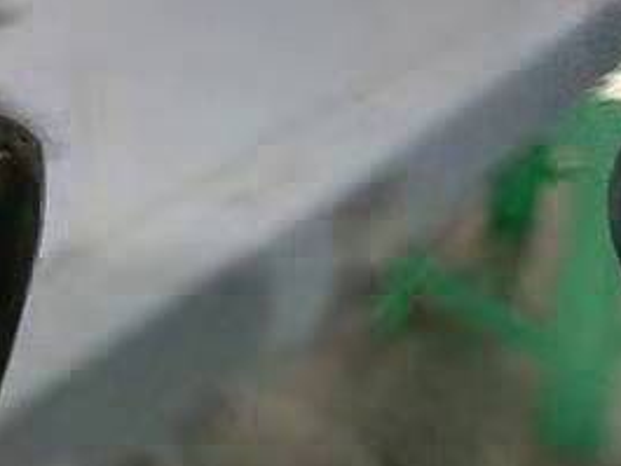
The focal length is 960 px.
3D dist pixel [235, 242] to pixel [10, 324]: 18.1 centimetres
pixel [169, 43] depth from viewpoint: 37.8 centimetres
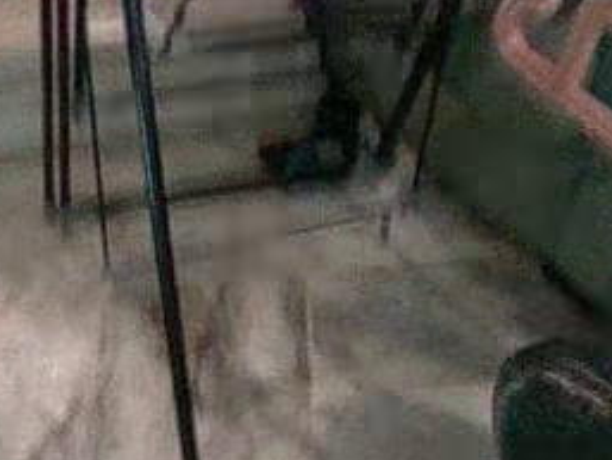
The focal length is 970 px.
3D dist pixel [494, 330] to pixel [125, 387]: 50.6 centimetres
pixel [63, 17] depth from viewpoint: 119.6 centimetres
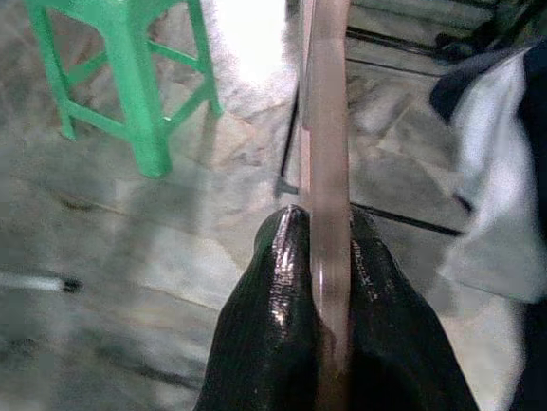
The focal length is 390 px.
3D dist pixel [206, 250] to pixel [183, 128]: 36.8 centimetres
pixel [316, 216] depth from viewpoint: 6.7 centimetres
